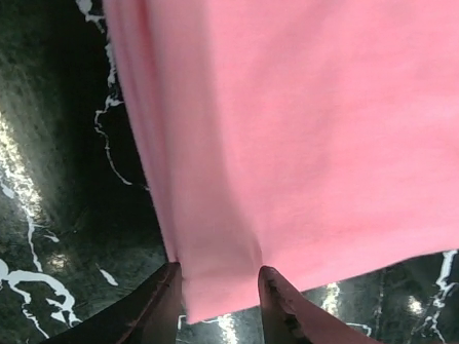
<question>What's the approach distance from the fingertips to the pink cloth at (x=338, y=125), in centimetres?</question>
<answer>approx. 2.6 centimetres</answer>
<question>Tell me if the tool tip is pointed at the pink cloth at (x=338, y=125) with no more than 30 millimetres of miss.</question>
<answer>no</answer>
